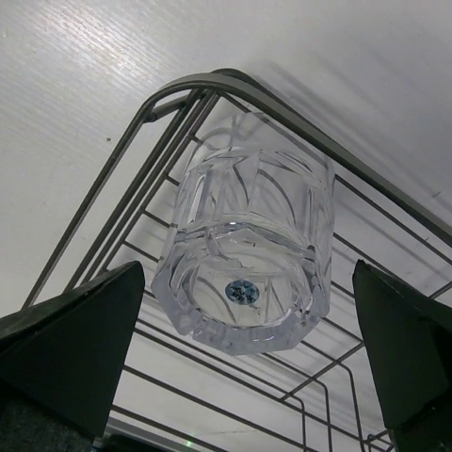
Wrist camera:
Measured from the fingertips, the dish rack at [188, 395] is 0.288 m away.
